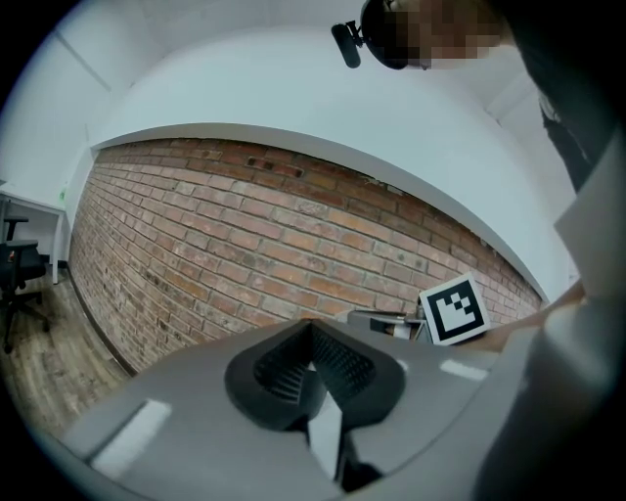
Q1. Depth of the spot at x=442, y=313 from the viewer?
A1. Maybe 11.6 cm.

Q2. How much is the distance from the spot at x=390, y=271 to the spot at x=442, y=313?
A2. Somewhere around 38.5 cm.

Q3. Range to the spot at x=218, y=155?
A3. It's 49.2 cm away.

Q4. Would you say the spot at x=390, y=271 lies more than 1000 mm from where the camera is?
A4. No

